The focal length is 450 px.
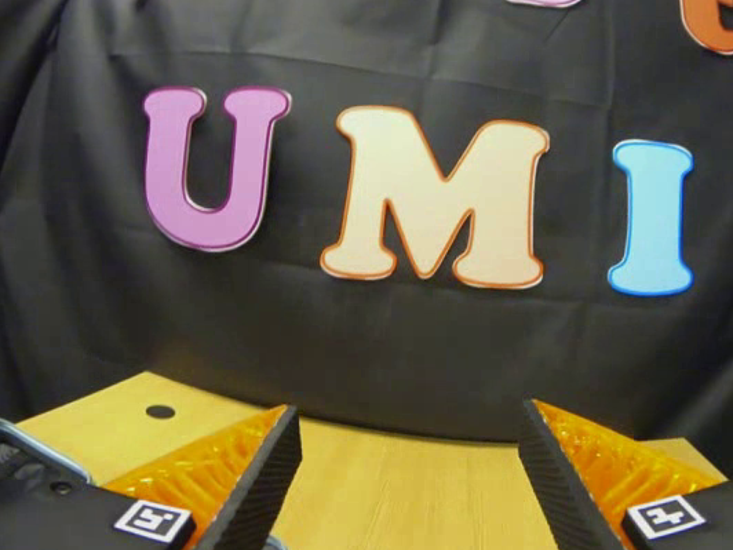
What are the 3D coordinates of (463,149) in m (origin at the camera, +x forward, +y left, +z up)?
(0.690, -0.160, 0.234)

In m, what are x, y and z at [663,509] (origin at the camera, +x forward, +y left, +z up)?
(0.071, -0.064, -0.066)

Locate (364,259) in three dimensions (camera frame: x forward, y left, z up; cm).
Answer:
(71.1, 0.3, 2.7)

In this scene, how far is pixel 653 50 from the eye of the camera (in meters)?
0.624

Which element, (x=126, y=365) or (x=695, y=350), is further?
(x=126, y=365)

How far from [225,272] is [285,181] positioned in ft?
0.681

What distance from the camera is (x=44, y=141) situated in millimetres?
754

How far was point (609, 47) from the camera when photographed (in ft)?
2.107

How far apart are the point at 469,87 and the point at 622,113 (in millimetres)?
296

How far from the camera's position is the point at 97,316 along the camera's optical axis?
0.823 meters

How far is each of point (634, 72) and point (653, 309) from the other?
1.682 feet

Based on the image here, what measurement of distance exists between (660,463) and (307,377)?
28.14 inches

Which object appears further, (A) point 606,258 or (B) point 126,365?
(B) point 126,365

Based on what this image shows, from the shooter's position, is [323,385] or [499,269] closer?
[499,269]

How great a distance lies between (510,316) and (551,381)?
16.2 cm

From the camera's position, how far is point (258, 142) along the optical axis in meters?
0.681

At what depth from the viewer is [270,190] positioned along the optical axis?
0.713m

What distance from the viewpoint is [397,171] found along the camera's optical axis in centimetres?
69.4

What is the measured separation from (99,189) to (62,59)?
1.294ft

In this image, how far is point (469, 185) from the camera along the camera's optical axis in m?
0.694

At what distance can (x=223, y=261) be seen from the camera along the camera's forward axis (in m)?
0.740
